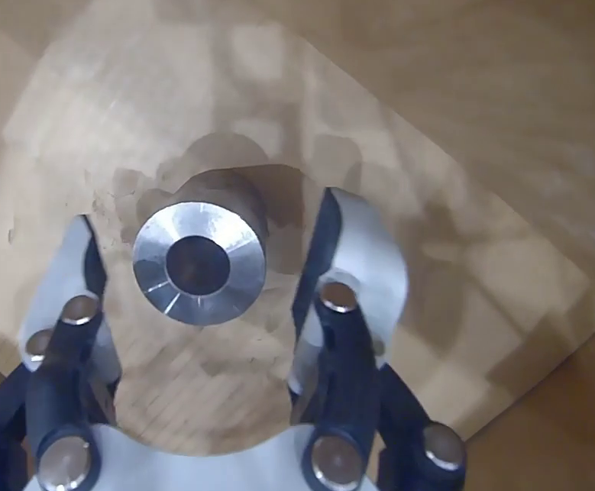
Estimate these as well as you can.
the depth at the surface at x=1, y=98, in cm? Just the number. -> 12.7
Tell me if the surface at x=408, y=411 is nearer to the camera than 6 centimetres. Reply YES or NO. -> NO
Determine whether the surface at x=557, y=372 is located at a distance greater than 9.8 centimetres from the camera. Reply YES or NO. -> YES
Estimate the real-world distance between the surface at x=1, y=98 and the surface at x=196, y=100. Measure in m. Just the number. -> 0.086
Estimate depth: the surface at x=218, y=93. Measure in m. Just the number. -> 0.130
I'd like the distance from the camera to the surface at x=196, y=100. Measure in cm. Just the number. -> 13.1
